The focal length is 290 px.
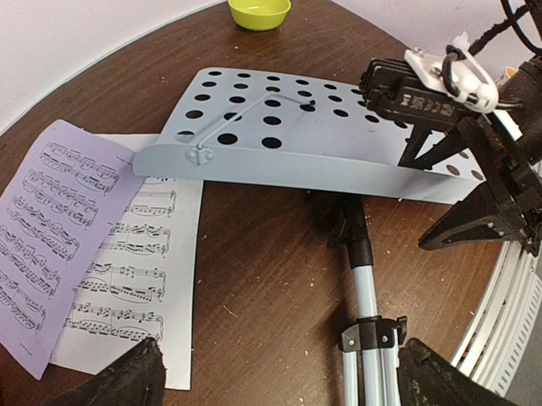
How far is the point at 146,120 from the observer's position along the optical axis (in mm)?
348

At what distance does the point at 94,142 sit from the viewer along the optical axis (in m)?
0.322

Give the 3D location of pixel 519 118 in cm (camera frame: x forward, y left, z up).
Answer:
(12.4, -14.7, 5.7)

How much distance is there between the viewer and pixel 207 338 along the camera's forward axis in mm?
259

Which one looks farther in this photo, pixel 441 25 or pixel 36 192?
pixel 441 25

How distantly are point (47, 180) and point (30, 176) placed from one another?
36 millimetres

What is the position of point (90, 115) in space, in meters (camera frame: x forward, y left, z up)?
(0.341, 0.277, 0.142)

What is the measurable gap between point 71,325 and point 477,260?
1.696 ft

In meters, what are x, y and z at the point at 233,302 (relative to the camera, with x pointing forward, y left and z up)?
(0.277, 0.046, -0.092)

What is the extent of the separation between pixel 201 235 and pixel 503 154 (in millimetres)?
279

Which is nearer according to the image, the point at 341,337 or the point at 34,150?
the point at 341,337

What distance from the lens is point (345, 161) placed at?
0.215m

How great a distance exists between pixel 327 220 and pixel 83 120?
37.2cm

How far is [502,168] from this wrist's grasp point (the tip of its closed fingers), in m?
0.149

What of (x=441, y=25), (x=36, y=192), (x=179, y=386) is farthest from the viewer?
(x=441, y=25)

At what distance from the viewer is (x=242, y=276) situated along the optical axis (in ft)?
0.946

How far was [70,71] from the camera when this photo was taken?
37.2 centimetres

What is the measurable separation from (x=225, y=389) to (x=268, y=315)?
3.48 inches

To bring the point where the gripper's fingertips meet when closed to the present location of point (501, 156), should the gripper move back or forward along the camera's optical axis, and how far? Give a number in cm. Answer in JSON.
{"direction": "forward", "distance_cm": 3.3}

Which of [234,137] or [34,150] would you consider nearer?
[234,137]

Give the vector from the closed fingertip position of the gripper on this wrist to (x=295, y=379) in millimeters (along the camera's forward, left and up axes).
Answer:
(160, -17, -116)

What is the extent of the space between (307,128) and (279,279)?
6.42 inches

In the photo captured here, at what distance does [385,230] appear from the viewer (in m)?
0.330

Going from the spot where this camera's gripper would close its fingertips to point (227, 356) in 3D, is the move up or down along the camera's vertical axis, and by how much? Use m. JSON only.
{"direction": "down", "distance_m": 0.090}

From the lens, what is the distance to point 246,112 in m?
0.305

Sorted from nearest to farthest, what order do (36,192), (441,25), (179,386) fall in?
(179,386) → (36,192) → (441,25)

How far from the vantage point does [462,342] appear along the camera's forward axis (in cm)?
28.5
